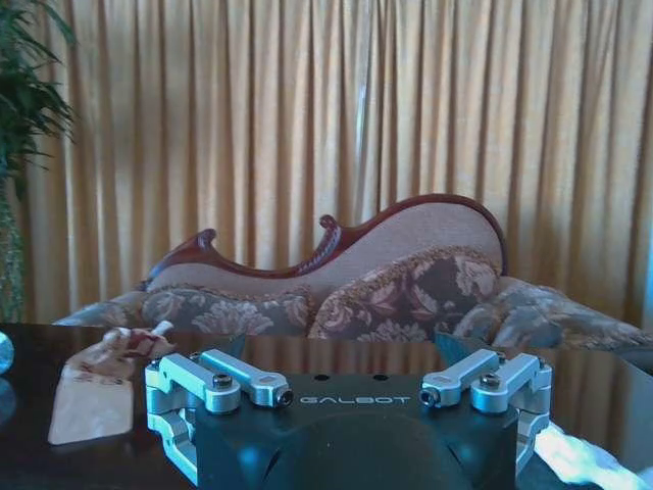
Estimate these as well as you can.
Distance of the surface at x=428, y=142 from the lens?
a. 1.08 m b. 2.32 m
b. 2.32 m
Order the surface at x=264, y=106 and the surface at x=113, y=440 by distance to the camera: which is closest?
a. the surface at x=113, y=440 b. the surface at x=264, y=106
a. the surface at x=113, y=440
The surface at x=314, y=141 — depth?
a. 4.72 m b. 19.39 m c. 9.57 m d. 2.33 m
d. 2.33 m
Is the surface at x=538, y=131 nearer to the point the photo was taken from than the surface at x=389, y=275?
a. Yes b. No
b. No
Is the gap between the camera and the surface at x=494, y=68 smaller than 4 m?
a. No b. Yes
b. Yes
